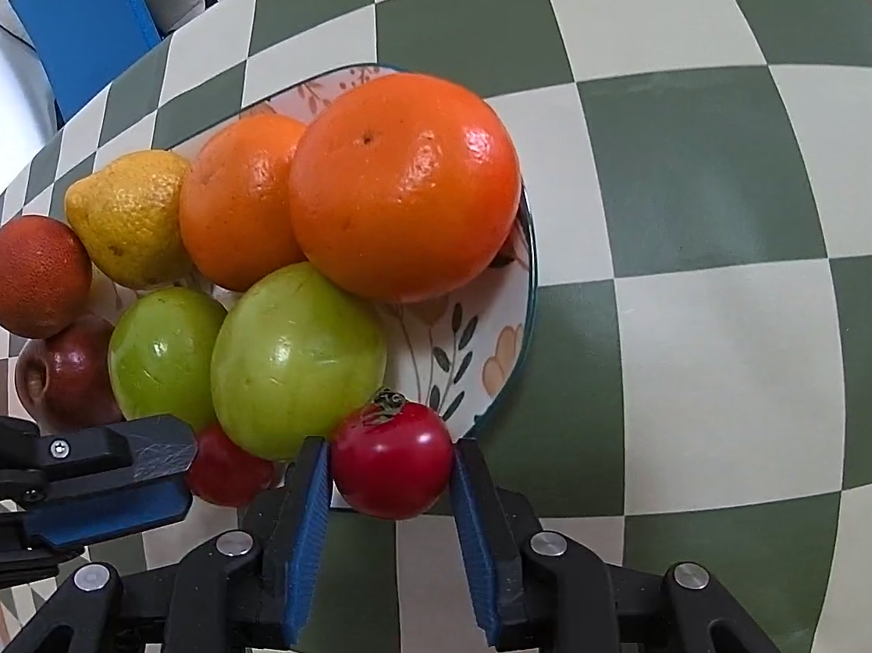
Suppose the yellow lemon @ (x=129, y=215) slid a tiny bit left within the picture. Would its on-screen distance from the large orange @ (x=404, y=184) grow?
yes

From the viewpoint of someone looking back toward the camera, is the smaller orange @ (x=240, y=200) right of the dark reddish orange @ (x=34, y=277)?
no

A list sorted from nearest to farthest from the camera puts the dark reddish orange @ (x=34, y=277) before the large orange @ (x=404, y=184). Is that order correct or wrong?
wrong

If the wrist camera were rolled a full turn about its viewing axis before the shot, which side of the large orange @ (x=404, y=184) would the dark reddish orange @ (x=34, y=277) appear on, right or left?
left

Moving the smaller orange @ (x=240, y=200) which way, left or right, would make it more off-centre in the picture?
left

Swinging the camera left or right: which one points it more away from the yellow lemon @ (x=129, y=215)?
right

